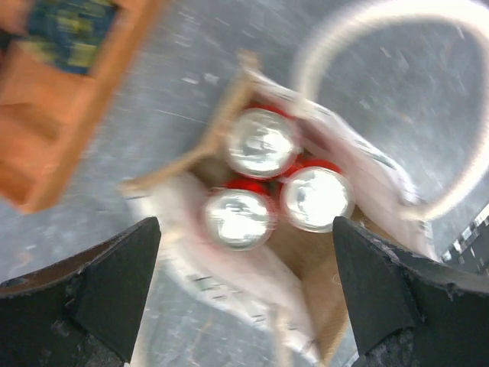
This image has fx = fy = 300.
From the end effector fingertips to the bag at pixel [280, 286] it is seventeen centimetres.
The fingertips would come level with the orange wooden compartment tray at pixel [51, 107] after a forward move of twenty-three centimetres.
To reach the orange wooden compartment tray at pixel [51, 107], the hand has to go left.
